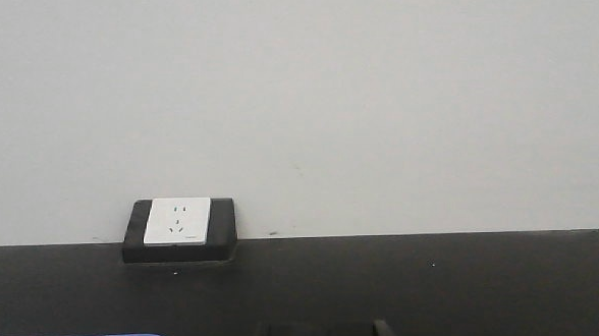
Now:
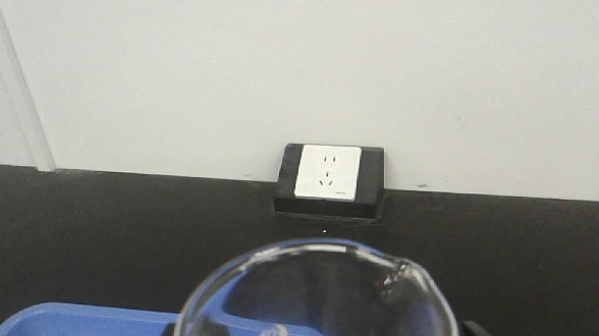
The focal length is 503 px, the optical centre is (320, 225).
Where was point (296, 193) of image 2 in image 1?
[146, 242]
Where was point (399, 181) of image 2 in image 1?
[251, 231]
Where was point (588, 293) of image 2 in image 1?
[416, 292]
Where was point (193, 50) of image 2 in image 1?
[34, 113]
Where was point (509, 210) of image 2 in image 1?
[350, 244]
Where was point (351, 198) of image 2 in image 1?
[203, 240]
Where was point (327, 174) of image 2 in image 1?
[177, 222]
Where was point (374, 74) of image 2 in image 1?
[217, 130]
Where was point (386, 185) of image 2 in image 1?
[239, 234]
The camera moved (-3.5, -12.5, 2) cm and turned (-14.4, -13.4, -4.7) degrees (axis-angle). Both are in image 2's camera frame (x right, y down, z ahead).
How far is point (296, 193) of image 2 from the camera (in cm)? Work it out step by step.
Match in image 1: (146, 242)
Lens distortion: small
With the camera's turn undone = (146, 242) rotated by (14.4, 13.4, 4.7) degrees = (272, 106)
Parallax in y = 106 − 193 = -87 px
Pixels from centre = 106 − 225 = -119 px
Depth = (focal length × move down − pixels from centre × move ahead) ÷ parallax = (503 × (-12.5) − (-119) × 2) ÷ (-87) = (-6287.5 − (-238)) ÷ (-87) = -6049.5 ÷ (-87) = 69.5 cm
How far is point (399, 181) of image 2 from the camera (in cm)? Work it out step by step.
Match in image 1: (251, 231)
Lens distortion: small
With the camera's turn undone = (251, 231) rotated by (14.4, 13.4, 4.7) degrees = (375, 101)
Parallax in y = 101 − 181 = -80 px
Pixels from centre = 101 − 225 = -124 px
Depth = (focal length × move down − pixels from centre × move ahead) ÷ parallax = (503 × (-12.5) − (-124) × 2) ÷ (-80) = (-6287.5 − (-248)) ÷ (-80) = -6039.5 ÷ (-80) = 75.5 cm
